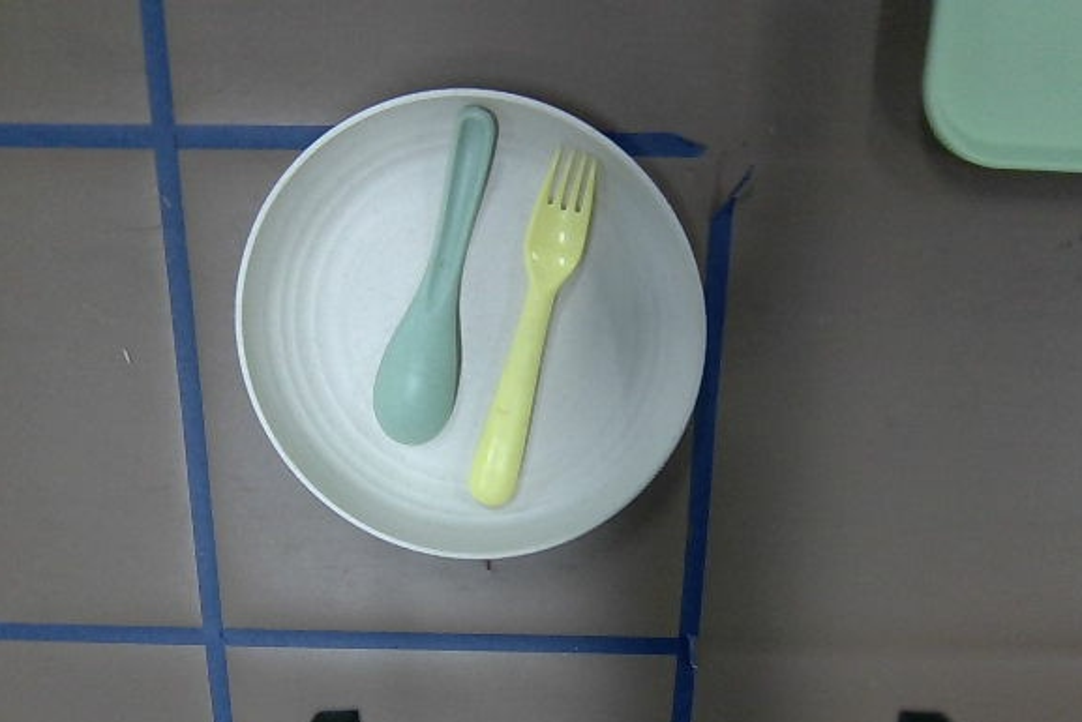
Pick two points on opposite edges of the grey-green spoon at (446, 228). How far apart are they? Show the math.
True size ≈ 14.9 cm
Opposite edges: (404, 441), (471, 106)
Size in the image = √((471 − 404)² + (441 − 106)²) = 342 px
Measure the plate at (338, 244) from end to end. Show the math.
True size ≈ 20.8 cm
Opposite edges: (470, 90), (470, 557)
Size in the image = 557 − 90 = 467 px
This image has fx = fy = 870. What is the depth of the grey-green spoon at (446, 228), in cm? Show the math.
Distance = focal length × true size / size in the image = 870 × 14.9 / 342 = 37.9 cm
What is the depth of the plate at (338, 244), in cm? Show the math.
Distance = focal length × true size / size in the image = 870 × 20.8 / 467 = 38.7 cm
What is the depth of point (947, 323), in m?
0.389
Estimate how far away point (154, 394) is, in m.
0.399
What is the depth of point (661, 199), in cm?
37.2
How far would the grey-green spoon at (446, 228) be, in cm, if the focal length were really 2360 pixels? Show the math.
Distance = focal length × true size / size in the image = 2360 × 14.9 / 342 = 102.8 cm
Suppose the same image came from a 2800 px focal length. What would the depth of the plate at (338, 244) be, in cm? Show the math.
Distance = focal length × true size / size in the image = 2800 × 20.8 / 467 = 124.7 cm
